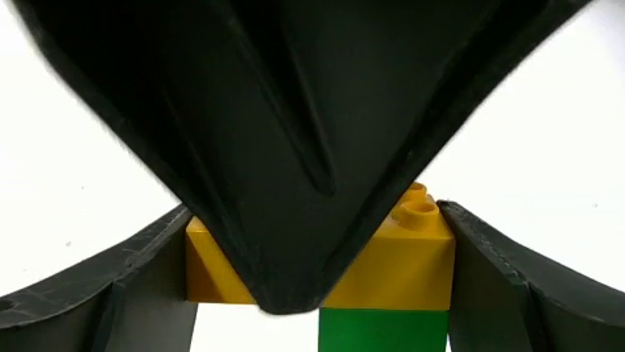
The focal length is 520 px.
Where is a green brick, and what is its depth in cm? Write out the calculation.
Location: (397, 344)
Opposite edges: (318, 341), (444, 345)
Apparent size = √((444 − 318)² + (345 − 341)²) = 126 px
Actual size ≈ 3.0 cm
Distance = focal length × actual size / apparent size = 520 × 3.0 / 126 = 12.4 cm
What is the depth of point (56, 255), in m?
0.308
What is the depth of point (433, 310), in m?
0.123
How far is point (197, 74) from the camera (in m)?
0.074
